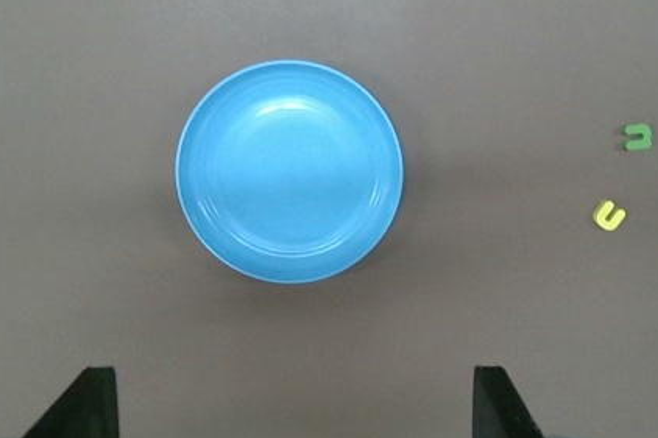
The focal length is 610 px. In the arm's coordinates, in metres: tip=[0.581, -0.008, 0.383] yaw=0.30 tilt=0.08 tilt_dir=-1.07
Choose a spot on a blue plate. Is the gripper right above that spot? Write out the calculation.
Blue plate: at (290, 159)
Spot straight below the gripper: (317, 149)
Gap right in the image ≈ -0.024 m
Gap up in the image ≈ -0.008 m
Image right, in the arm's axes = (cos(yaw), sin(yaw)) = (cos(0.30), sin(0.30)) = (0.955, 0.296)
Image up, in the arm's axes = (-sin(yaw), cos(yaw)) = (-0.296, 0.955)
Move = gap right * image right + gap up * image up = -0.024 * (0.955, 0.296) + (-0.008) * (-0.296, 0.955) = (-0.021, -0.015) m
New position = tip + move = (0.581, -0.008) + (-0.021, -0.015) = (0.560, -0.023) m
Length of the move = sqrt((-0.021)^2 + (-0.015)^2) = 0.026 m
Lined up (within 0.02 m)? 0.026 >= 0.02, so no
